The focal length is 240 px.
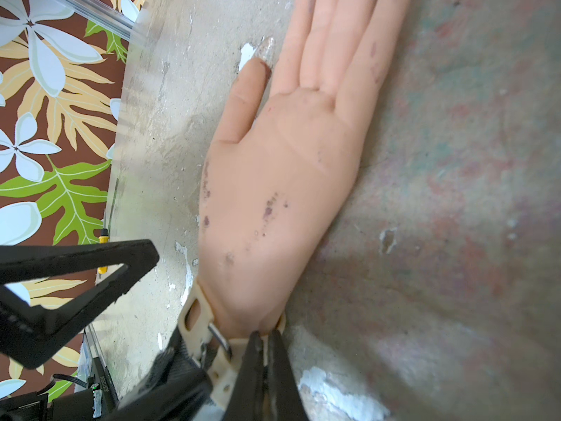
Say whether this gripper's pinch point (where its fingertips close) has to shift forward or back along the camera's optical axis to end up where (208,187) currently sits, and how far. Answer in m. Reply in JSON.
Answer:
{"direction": "forward", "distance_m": 0.021}

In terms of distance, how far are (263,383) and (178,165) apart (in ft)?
0.79

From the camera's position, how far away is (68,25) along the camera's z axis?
551 mm

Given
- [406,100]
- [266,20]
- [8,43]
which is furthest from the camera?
[8,43]

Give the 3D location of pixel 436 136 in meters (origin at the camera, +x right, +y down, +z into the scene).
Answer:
(0.058, -0.026, 0.094)

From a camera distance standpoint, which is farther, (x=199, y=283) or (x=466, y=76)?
(x=199, y=283)

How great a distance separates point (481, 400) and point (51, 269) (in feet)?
0.54

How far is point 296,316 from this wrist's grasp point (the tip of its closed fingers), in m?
0.04

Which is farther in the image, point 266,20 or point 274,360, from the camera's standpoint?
point 266,20

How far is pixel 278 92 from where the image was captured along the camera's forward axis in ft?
0.40

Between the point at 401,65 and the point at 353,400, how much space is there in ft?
0.44

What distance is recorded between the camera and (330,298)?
11.6 centimetres

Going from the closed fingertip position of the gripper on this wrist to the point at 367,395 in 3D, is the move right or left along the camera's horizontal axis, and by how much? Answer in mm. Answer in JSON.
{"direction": "right", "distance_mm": 42}

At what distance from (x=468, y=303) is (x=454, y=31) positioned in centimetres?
9.1

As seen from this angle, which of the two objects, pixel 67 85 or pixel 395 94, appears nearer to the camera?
pixel 395 94

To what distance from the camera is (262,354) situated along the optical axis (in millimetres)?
82

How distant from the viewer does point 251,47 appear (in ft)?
0.61

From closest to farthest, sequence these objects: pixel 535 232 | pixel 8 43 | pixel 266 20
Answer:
pixel 535 232 < pixel 266 20 < pixel 8 43

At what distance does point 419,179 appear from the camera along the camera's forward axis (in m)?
0.10

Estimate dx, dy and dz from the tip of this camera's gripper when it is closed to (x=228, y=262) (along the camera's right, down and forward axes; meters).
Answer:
(-0.015, -0.030, 0.004)

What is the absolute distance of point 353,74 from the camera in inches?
3.65

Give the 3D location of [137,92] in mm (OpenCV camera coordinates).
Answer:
(-290, -222, 455)

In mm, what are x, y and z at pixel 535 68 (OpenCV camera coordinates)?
(77, -40, 78)

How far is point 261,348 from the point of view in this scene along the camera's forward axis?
0.08 m

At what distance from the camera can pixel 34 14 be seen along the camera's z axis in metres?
0.50

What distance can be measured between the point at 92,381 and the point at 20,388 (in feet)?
0.90
